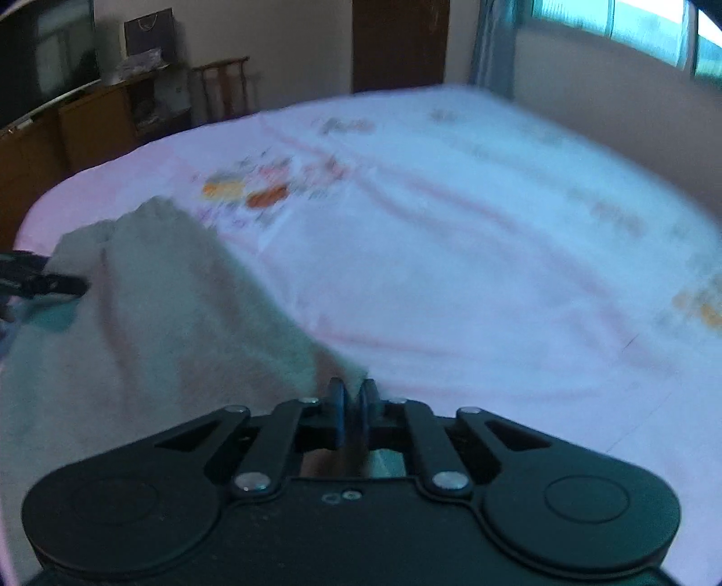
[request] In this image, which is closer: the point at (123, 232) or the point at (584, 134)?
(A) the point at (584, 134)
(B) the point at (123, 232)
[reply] (B)
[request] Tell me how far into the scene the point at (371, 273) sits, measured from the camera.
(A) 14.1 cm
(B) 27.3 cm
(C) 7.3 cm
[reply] (B)
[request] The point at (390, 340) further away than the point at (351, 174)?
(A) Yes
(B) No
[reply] (B)
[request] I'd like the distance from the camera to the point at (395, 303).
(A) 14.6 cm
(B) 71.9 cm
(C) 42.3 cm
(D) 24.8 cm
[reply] (D)
